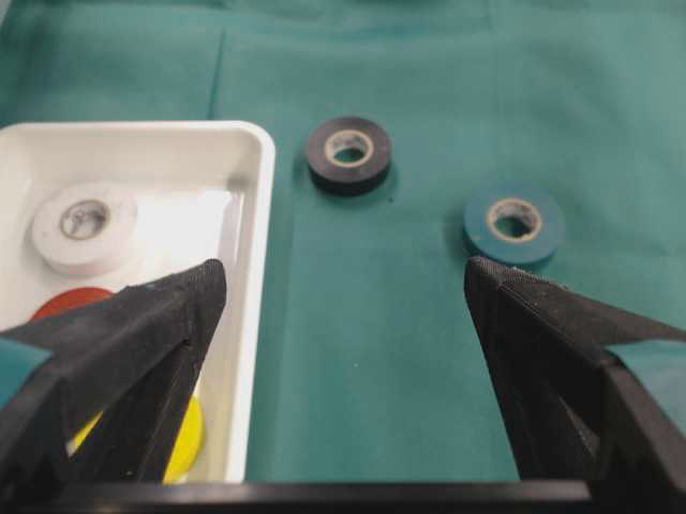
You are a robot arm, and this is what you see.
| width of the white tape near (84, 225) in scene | 7 centimetres |
